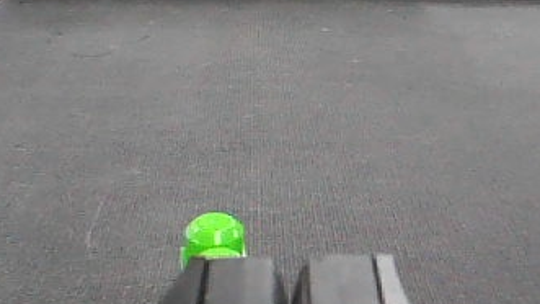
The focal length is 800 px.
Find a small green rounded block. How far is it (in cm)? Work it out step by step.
Location: (216, 237)
Opposite edges: (183, 242), (243, 230)
Size in the image = sqrt((243 - 183)**2 + (242 - 230)**2) = 61 px
Actual size ~ 2.9 cm
Depth = focal length * actual size / size in the image = 800 * 2.9 / 61 = 38.0 cm
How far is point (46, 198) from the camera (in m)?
0.50
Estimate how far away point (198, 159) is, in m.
0.55
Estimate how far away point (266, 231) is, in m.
0.46
